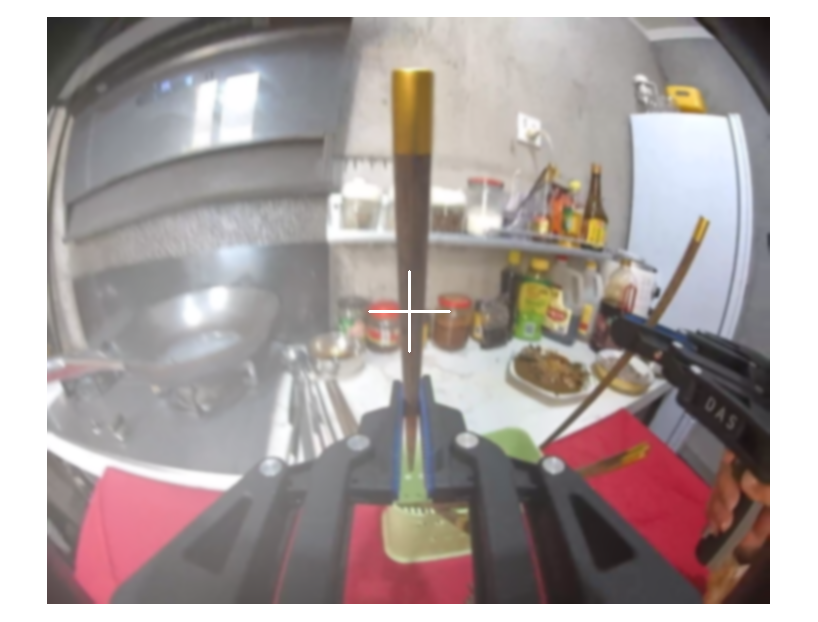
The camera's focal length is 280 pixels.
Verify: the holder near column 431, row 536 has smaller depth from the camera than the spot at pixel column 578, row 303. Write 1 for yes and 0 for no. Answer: 1
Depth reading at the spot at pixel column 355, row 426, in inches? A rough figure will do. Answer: 17 inches
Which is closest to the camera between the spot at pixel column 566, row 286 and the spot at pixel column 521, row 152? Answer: the spot at pixel column 521, row 152
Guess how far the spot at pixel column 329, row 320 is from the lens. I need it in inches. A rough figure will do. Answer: 26 inches
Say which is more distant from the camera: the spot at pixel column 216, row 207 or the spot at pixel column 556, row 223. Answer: the spot at pixel column 556, row 223
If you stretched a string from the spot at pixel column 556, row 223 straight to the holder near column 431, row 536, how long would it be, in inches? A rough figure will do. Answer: 30 inches
